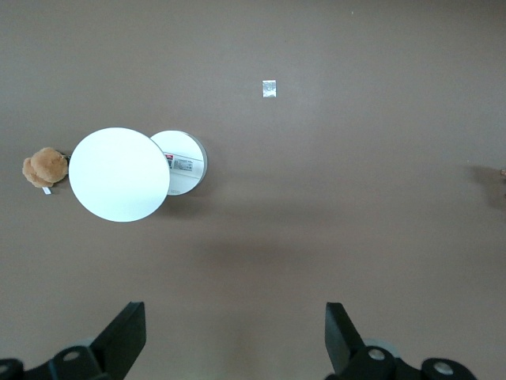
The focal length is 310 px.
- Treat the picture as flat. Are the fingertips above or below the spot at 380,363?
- above
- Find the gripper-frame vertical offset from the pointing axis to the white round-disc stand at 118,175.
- 2.6 in up
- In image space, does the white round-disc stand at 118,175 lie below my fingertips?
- no
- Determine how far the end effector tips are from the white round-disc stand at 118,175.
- 10.8 in
